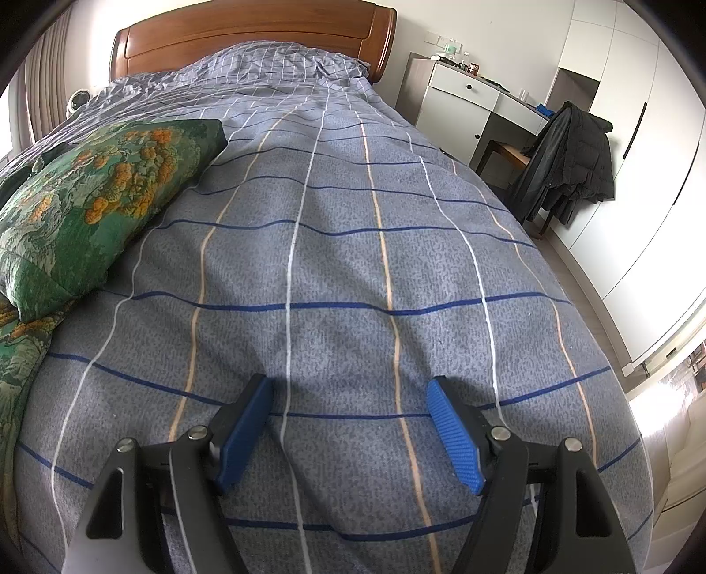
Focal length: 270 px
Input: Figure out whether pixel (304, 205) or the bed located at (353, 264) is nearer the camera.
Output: the bed located at (353, 264)
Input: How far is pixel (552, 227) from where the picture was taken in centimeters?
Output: 147.2 centimeters
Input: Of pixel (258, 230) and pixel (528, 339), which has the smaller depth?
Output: pixel (528, 339)
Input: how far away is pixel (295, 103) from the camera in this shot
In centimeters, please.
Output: 42.7 centimeters
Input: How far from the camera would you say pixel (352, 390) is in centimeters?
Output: 9.4 centimeters
